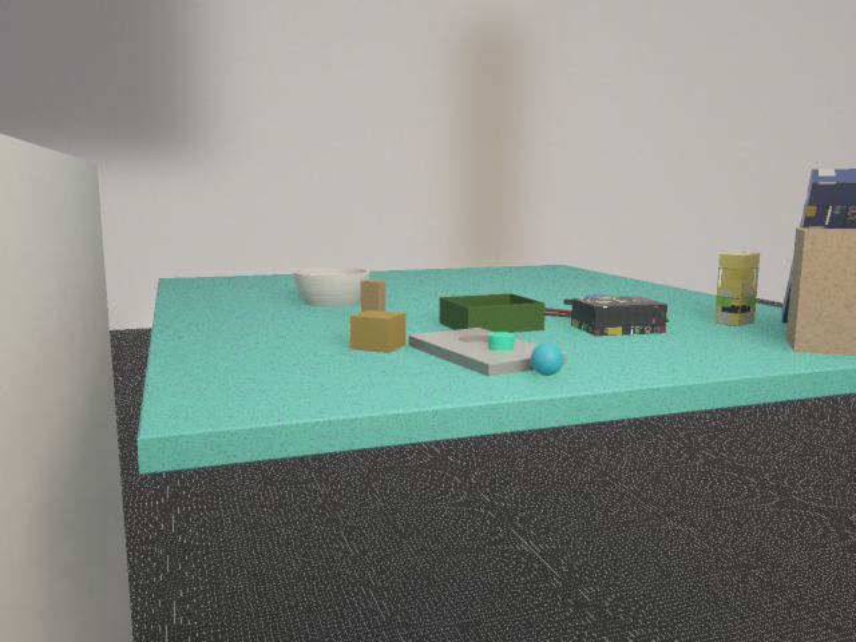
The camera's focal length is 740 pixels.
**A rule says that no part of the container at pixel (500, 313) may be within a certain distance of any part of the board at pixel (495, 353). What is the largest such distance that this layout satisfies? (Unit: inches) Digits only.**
0.6

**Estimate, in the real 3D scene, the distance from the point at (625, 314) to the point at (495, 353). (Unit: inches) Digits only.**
9.3

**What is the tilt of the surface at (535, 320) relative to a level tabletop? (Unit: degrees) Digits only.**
90

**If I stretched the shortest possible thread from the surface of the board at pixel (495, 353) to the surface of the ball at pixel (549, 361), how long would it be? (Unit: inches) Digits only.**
0.3

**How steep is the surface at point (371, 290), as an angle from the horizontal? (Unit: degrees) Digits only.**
90

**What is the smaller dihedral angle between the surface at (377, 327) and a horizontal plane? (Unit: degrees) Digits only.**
90

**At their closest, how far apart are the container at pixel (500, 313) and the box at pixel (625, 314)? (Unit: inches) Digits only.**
1.8

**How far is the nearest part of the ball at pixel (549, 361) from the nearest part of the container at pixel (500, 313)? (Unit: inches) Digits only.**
7.2

